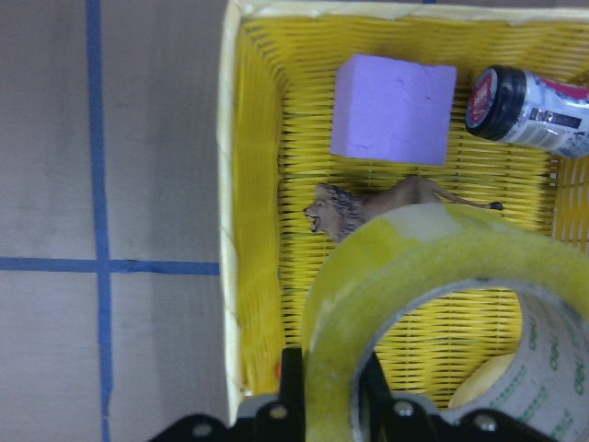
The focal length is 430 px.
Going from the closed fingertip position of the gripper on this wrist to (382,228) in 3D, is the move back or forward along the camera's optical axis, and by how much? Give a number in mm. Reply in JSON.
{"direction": "back", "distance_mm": 19}

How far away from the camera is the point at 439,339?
343 millimetres

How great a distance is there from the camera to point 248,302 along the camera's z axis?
0.277 m

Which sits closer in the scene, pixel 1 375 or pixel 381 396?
pixel 381 396

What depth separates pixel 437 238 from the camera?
0.121m

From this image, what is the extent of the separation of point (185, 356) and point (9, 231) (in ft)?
0.525

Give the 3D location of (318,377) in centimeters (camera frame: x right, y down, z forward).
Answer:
(0.7, 4.7, 13.0)

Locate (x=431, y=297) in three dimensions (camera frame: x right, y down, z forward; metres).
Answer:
(0.039, 0.022, 0.122)

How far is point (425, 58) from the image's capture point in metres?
0.277

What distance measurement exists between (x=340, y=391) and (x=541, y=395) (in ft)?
0.270

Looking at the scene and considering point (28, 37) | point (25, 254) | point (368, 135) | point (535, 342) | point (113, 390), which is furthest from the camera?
point (113, 390)

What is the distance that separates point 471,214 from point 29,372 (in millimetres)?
350

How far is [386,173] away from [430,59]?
0.083m

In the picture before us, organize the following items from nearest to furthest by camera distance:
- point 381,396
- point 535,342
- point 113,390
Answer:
1. point 381,396
2. point 535,342
3. point 113,390

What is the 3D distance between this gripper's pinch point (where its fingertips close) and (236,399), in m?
0.133

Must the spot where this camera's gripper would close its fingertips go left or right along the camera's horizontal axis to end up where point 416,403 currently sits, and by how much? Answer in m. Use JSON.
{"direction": "right", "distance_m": 0.021}

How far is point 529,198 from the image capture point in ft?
1.079

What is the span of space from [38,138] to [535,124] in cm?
33.7

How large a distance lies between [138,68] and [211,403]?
262 millimetres

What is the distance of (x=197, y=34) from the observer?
0.297 m

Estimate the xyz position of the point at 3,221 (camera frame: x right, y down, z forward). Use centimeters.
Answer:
(-21.4, -0.1, 31.1)

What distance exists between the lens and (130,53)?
296 millimetres

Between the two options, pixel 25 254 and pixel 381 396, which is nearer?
pixel 381 396

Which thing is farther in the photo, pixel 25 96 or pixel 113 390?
pixel 113 390

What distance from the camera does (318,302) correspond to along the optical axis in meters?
0.135

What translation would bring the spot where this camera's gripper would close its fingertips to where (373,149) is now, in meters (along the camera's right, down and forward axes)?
(0.034, -0.101, 0.092)

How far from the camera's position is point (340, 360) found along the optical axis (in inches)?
5.04
